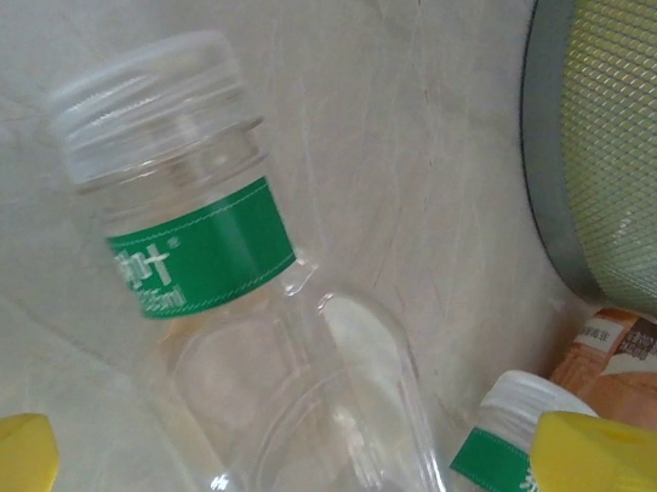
Operator: A gripper starting at the camera moves straight at a fixed speed. Which of the white cap at pixel x=526, y=395 or the green neck label at pixel x=187, y=265 takes less time to reach?
Robot: the green neck label
Operator: To centre the white cap at pixel x=526, y=395 in the photo, should the camera be panned right or left?
Robot: right
Operator: Would moving the gripper leftward in the image take it from the white cap at pixel x=526, y=395 toward the green neck label at pixel x=187, y=265?
Robot: yes
Operator: If you ran a tape measure from the lens to each object, which of the white cap at pixel x=526, y=395 or the green neck label at pixel x=187, y=265 would give the larger reading?
Robot: the white cap
